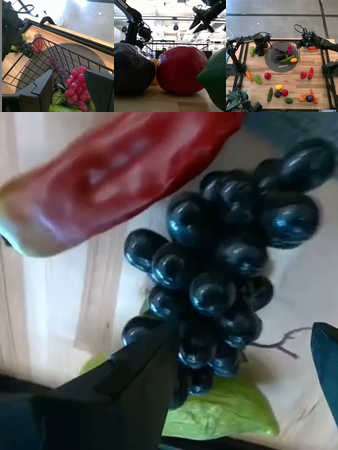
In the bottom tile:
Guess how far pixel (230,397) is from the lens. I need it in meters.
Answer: 0.17 meters
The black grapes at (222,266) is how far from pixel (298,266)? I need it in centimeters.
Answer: 6 centimeters
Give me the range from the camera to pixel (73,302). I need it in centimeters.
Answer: 20 centimeters
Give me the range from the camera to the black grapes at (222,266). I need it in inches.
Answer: 4 inches
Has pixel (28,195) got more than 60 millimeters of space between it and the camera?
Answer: Yep
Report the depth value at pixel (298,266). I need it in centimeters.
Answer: 15 centimeters
